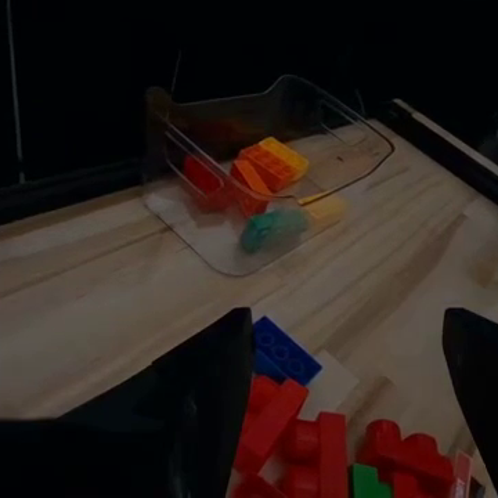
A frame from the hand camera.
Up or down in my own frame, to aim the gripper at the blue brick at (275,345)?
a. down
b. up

a

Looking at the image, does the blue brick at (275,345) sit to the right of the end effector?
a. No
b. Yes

a

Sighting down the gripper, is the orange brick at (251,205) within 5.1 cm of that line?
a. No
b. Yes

a

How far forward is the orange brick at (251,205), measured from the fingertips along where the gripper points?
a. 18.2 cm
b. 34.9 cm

b

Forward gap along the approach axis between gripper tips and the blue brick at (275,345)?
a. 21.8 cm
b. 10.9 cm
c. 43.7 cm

a

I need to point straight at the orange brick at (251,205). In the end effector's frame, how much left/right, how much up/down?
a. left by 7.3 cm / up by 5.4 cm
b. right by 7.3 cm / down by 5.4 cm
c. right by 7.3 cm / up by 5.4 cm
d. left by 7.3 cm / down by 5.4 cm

d

